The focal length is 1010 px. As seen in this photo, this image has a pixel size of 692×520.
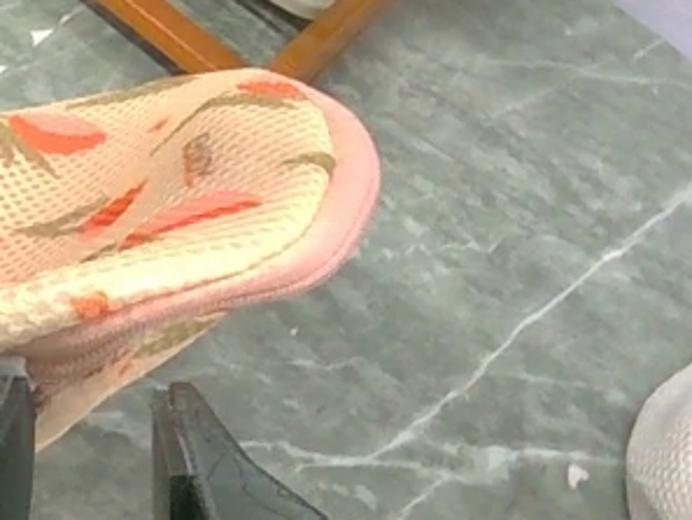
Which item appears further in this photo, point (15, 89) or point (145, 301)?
point (15, 89)

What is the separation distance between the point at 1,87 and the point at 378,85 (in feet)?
0.541

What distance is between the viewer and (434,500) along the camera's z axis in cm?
35.7

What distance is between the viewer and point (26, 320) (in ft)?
0.449

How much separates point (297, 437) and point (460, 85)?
196mm

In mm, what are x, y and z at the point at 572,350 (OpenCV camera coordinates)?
(84, 36, 419)

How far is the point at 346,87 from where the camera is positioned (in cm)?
43.8

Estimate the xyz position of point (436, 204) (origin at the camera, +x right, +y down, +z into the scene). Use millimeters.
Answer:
(34, -22, 427)

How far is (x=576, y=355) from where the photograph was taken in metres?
0.419

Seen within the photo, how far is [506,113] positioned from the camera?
474 mm

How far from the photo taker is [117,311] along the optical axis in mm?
142

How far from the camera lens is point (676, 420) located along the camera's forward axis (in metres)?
0.365

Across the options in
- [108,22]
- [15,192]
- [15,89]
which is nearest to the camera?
[15,192]

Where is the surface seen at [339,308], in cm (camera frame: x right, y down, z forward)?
(-0.4, 1.8, 37.9)

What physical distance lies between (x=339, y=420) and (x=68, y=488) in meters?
0.100

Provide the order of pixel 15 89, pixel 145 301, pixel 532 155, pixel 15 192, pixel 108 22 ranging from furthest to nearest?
1. pixel 532 155
2. pixel 108 22
3. pixel 15 89
4. pixel 15 192
5. pixel 145 301

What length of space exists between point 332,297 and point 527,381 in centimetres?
8.1

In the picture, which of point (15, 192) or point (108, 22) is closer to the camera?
point (15, 192)

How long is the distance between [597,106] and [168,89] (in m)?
0.298

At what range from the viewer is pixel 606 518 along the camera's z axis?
0.385m

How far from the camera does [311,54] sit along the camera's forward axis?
15.16 inches

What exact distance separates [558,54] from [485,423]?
0.207 meters

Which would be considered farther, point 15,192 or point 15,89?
point 15,89
